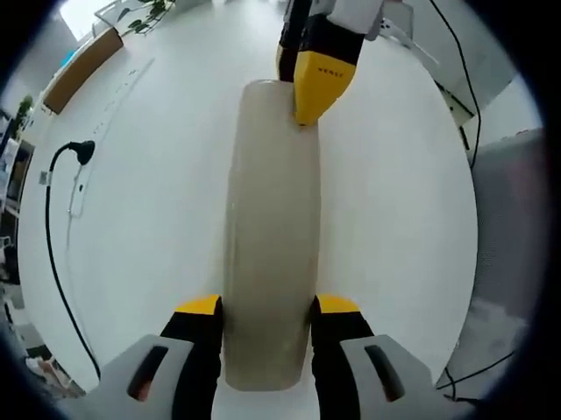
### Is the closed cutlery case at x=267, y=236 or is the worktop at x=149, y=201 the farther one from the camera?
worktop

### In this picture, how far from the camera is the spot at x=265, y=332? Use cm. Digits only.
8.9

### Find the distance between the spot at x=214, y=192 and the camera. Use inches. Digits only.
6.0

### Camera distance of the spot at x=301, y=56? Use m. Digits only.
0.071

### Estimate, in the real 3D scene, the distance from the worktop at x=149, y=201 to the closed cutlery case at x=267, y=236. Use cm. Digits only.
13.1

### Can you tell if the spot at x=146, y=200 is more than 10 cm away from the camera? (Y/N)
Y

